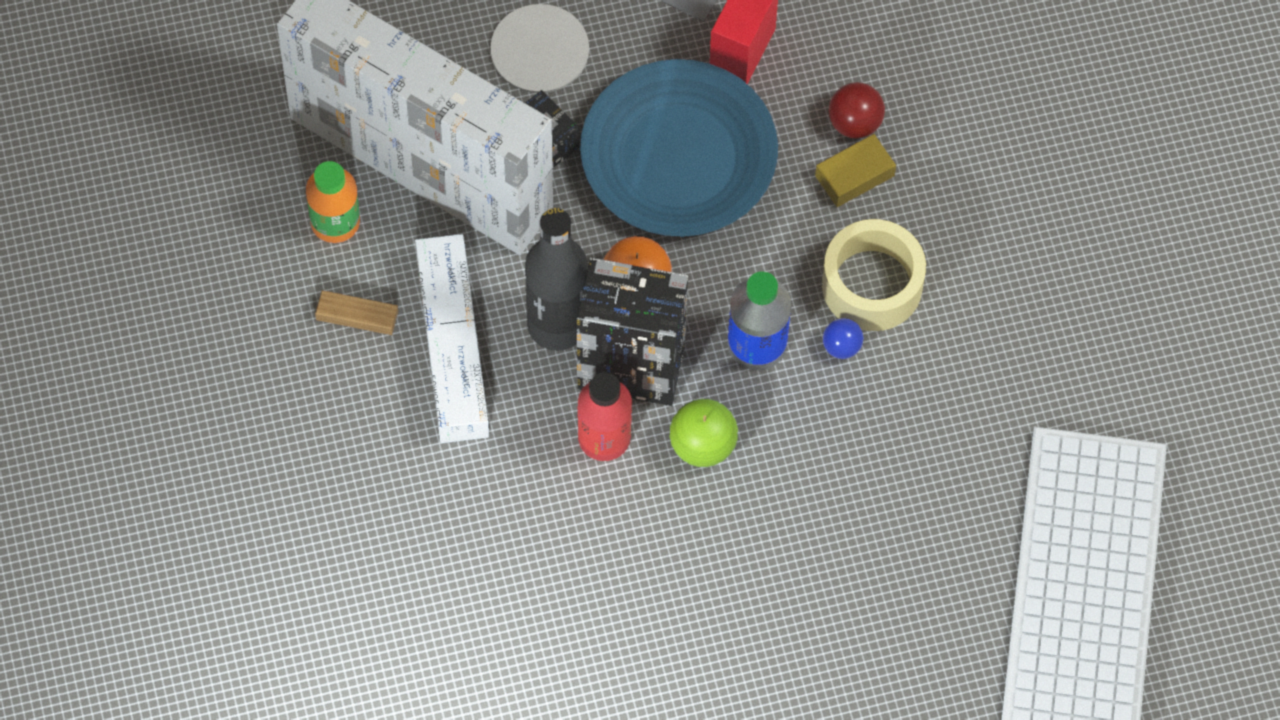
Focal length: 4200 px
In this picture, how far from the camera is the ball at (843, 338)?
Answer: 13.5 ft
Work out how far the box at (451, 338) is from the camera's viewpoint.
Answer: 13.5 ft
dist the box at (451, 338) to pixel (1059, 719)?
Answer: 2.3 ft
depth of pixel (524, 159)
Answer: 13.2 ft
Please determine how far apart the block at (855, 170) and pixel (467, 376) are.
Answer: 1.5 ft
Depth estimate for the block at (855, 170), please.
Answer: 13.8 ft
